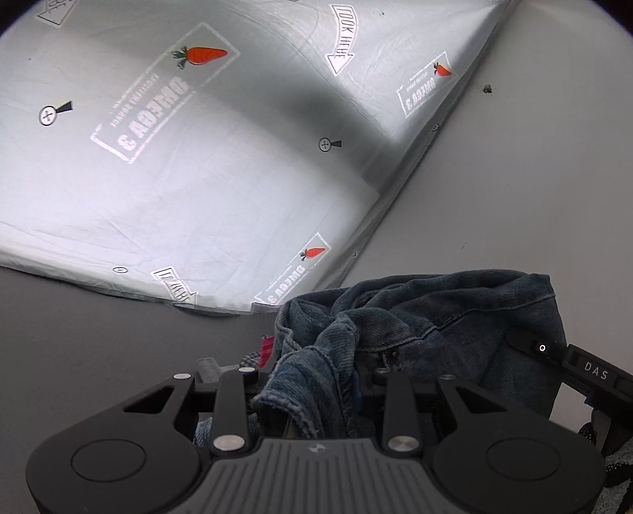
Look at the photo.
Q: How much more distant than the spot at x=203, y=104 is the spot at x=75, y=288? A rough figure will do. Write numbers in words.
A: fifty-eight millimetres
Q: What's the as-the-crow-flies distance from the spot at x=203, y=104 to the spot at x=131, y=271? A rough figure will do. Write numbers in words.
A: three hundred thirty-six millimetres
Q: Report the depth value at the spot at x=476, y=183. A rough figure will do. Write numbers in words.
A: five hundred sixty millimetres
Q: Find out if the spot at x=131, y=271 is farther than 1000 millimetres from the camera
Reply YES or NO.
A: NO
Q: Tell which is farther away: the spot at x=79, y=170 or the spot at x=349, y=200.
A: the spot at x=349, y=200
